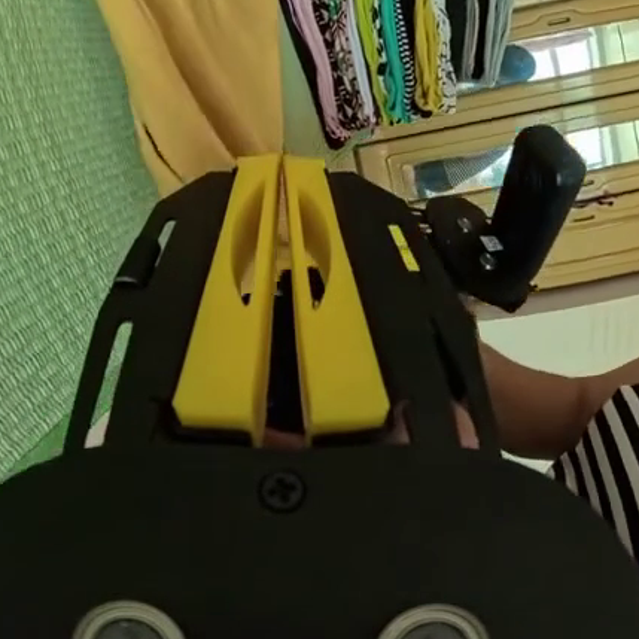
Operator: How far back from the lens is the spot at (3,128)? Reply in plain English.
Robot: The distance from the camera to the spot at (3,128) is 6.6 in.
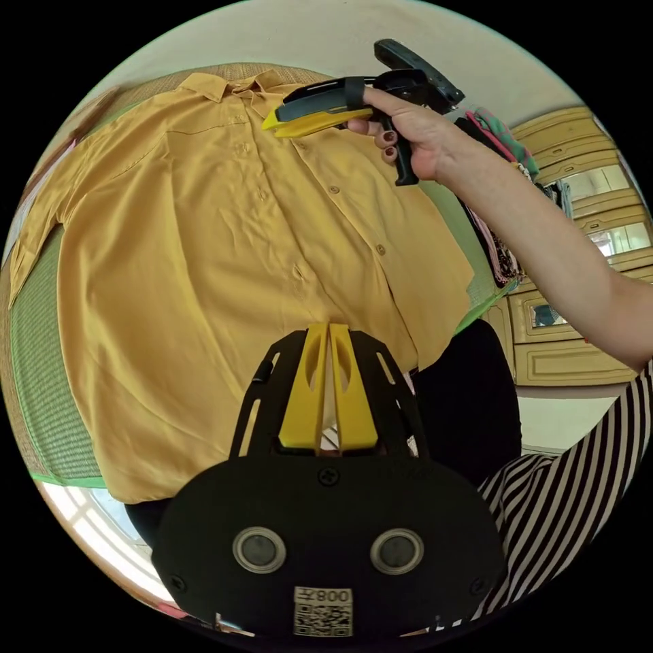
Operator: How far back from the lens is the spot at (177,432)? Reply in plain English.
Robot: The distance from the camera to the spot at (177,432) is 5.5 in.
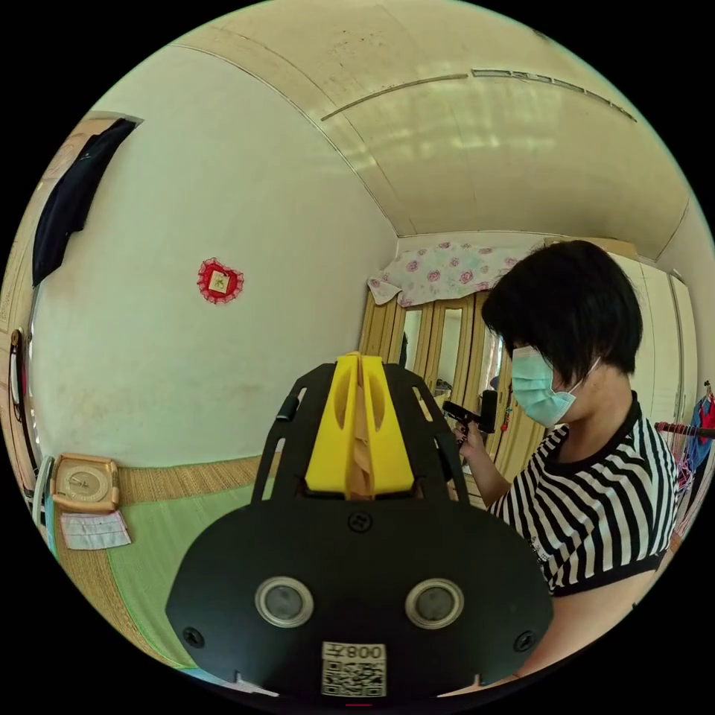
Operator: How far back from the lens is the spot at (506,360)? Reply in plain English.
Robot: The distance from the camera to the spot at (506,360) is 64.2 in.
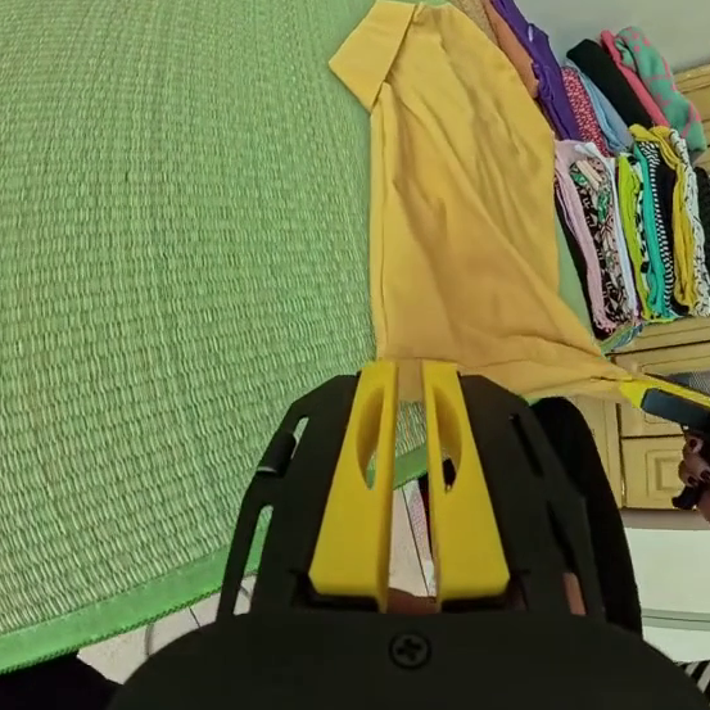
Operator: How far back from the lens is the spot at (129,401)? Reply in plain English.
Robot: The distance from the camera to the spot at (129,401) is 6.5 in.
